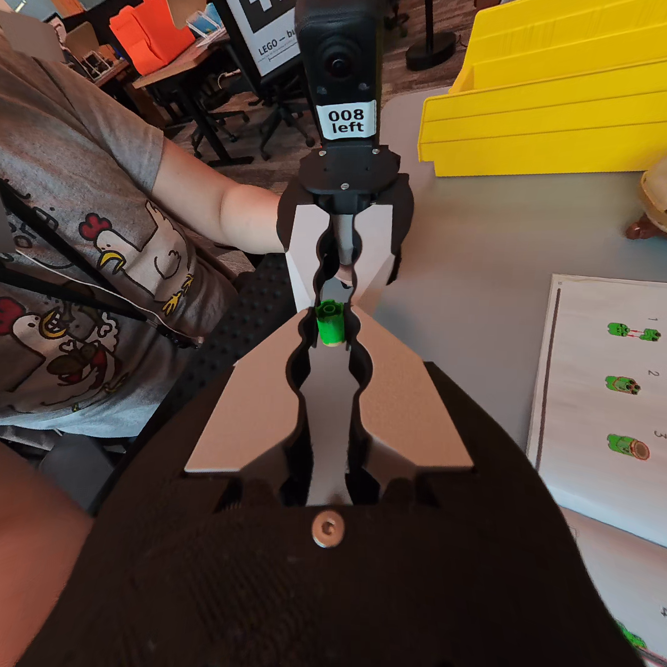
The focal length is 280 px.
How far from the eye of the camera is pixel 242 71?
182.9cm

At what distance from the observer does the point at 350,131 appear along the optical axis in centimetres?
20.3

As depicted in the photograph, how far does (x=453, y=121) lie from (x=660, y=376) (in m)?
0.310

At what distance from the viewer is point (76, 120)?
30.6 centimetres

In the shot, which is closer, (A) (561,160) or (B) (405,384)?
(B) (405,384)

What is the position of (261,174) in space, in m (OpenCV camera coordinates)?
(-0.563, -1.241, 2.185)

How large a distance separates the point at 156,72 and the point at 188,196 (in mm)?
2468

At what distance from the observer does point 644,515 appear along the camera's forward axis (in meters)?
0.164

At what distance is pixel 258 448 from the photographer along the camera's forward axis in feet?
0.223

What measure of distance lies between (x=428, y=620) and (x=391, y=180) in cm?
21.3

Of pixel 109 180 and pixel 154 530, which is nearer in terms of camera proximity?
pixel 154 530

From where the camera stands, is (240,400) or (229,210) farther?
(229,210)

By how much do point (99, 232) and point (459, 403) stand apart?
0.402 metres

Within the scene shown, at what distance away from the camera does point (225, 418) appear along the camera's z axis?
0.249ft

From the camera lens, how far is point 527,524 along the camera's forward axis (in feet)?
0.177

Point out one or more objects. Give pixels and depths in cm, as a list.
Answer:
- yellow bin (541, 108): 27.5 cm

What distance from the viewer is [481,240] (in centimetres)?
31.3

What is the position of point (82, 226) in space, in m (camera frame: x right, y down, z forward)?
(-0.271, -0.115, 0.303)
